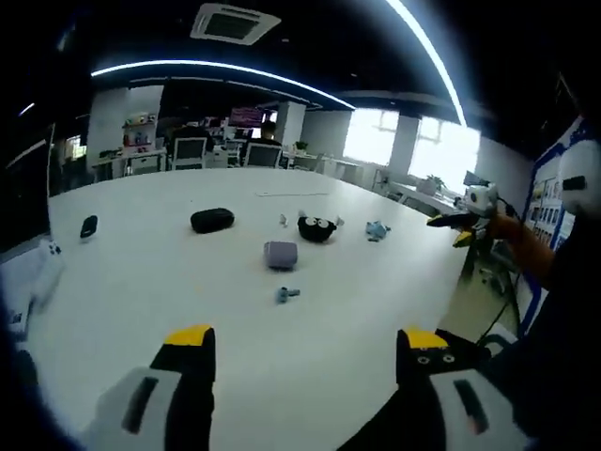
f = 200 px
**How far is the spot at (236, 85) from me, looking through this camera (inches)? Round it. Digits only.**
157

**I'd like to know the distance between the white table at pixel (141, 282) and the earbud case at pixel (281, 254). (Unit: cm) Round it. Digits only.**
21

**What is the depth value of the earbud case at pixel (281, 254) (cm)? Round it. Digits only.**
28

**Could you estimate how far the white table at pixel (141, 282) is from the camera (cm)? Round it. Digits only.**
19

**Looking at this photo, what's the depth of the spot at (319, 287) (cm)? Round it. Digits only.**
26

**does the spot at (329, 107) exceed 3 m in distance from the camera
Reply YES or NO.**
YES.

